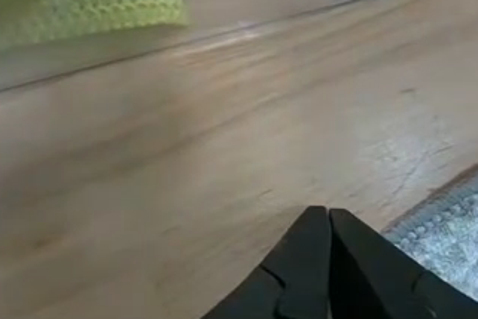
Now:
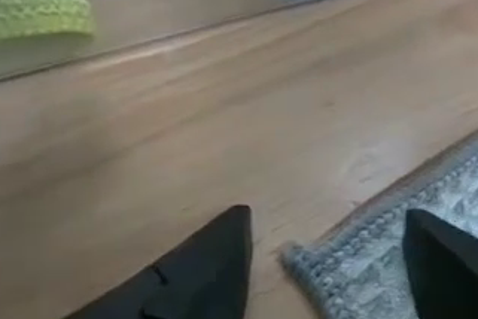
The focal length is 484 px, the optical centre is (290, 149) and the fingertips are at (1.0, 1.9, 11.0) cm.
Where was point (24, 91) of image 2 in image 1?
[114, 76]
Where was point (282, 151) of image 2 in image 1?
[359, 137]
